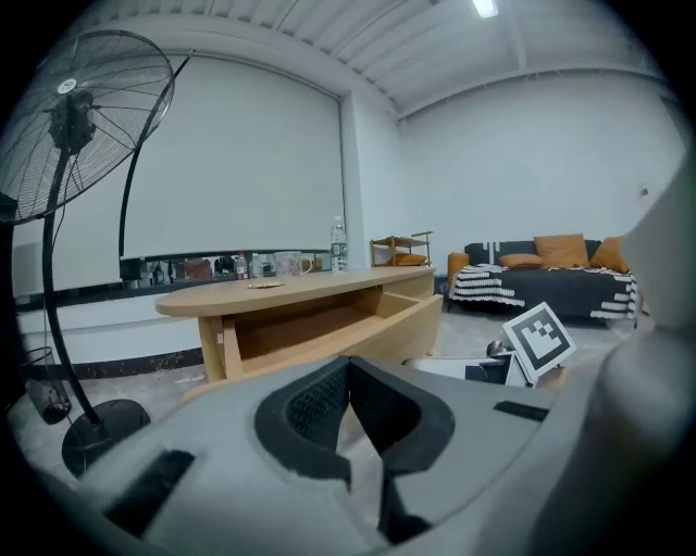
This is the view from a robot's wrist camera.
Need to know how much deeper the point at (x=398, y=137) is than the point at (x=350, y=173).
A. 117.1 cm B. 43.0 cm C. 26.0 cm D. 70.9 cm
B.
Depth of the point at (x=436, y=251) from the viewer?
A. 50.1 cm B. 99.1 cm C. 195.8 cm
C.
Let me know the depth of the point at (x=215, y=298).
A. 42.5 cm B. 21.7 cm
B.
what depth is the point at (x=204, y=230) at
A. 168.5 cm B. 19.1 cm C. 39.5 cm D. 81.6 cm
D.
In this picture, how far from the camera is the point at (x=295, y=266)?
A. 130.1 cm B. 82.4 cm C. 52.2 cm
C.
